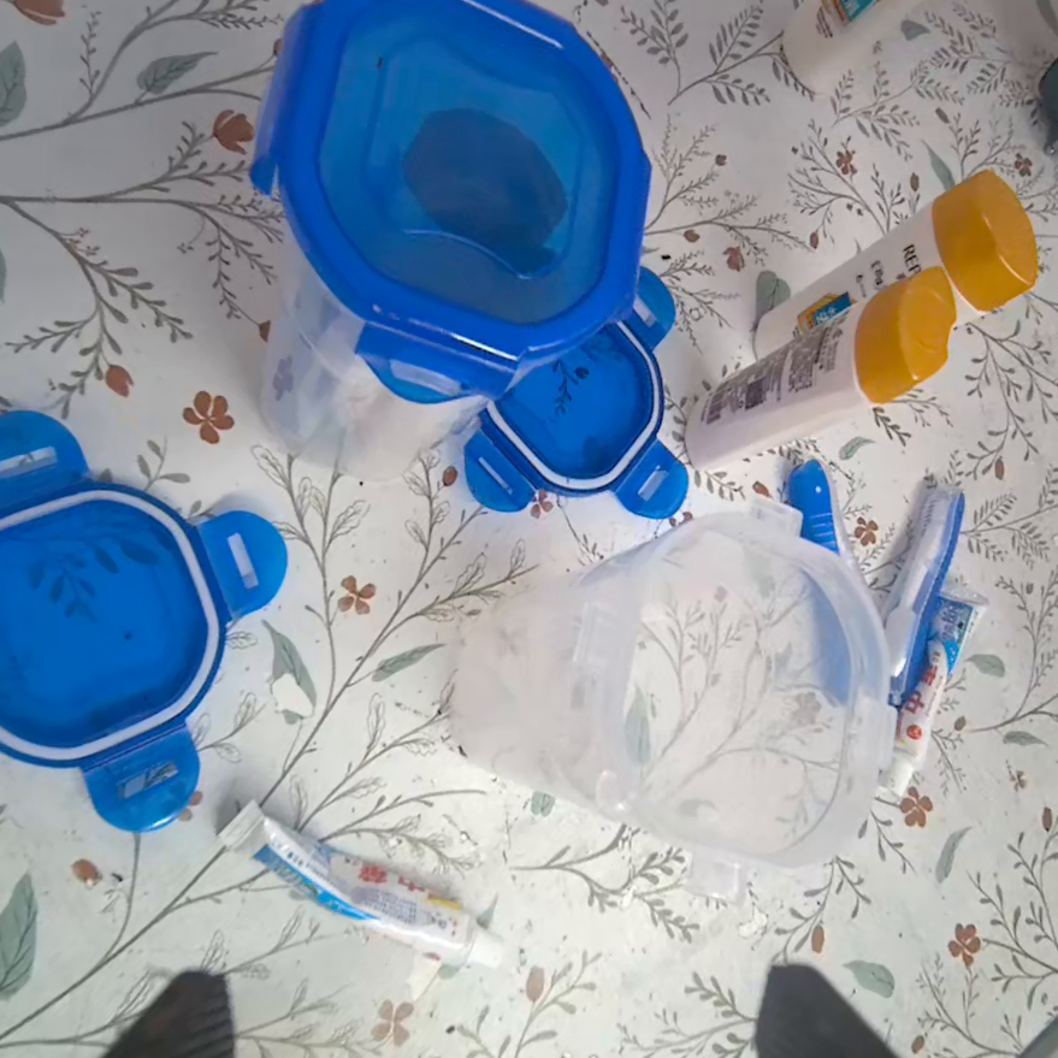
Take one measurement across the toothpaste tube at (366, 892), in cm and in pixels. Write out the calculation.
Real span ~ 10.4 cm
Endpoints: (225, 827), (506, 957)
Span in the image = sqrt((506 - 225)**2 + (957 - 827)**2) = 310 px
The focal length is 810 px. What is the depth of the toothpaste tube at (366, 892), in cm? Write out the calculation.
Depth = focal length * real span / span in the image = 810 * 10.4 / 310 = 27.2 cm
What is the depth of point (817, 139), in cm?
40.4
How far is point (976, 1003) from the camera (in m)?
0.37
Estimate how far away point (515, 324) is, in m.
0.17
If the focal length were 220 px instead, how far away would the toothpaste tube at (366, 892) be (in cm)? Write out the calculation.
Depth = focal length * real span / span in the image = 220 * 10.4 / 310 = 7.4 cm
